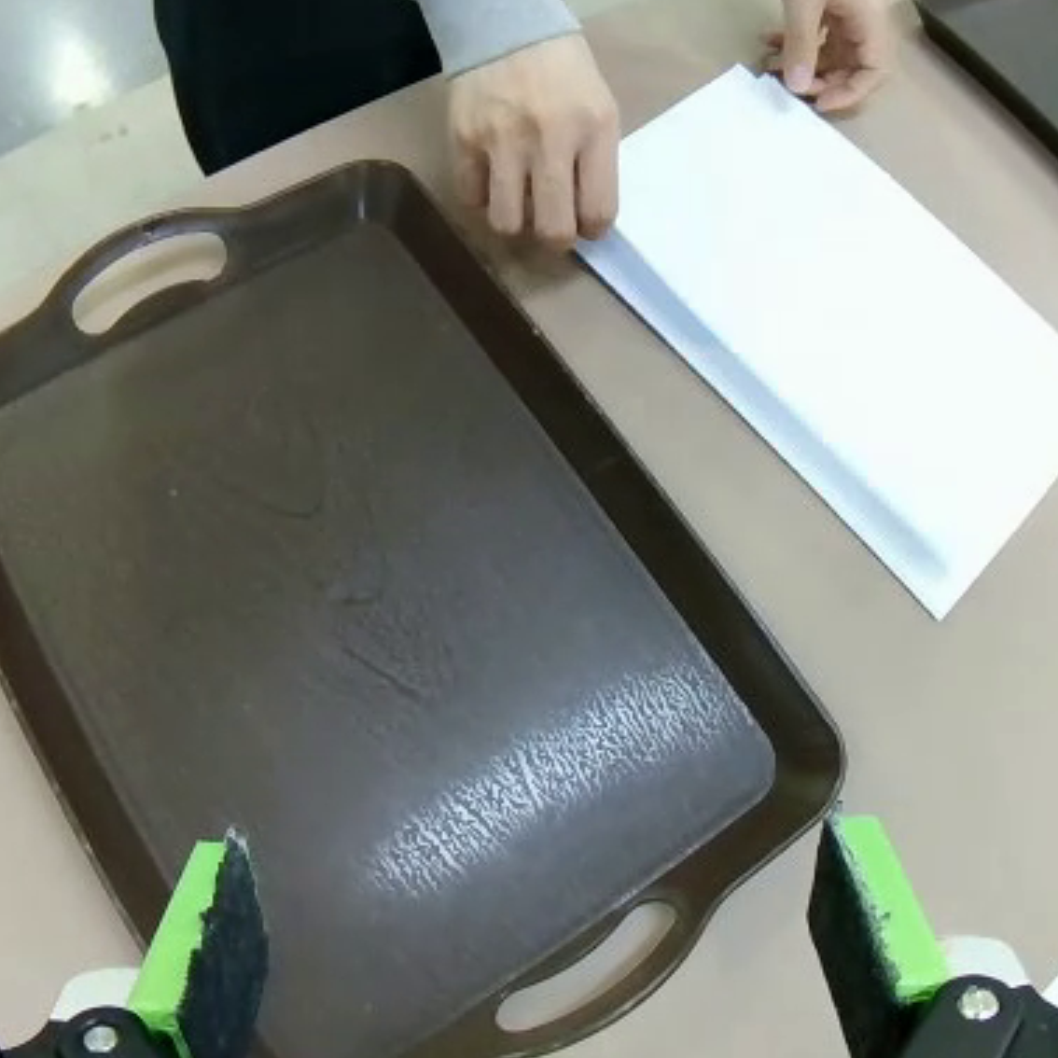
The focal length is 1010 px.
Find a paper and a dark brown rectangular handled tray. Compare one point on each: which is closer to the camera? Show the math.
Paper: pixel (885, 362), depth ≈ 52.5 cm
Dark brown rectangular handled tray: pixel (320, 572), depth ≈ 44.0 cm
Comparison: 44.0 < 52.5
Answer: dark brown rectangular handled tray
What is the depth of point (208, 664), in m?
0.42
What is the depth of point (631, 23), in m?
0.60
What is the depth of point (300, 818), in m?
0.40
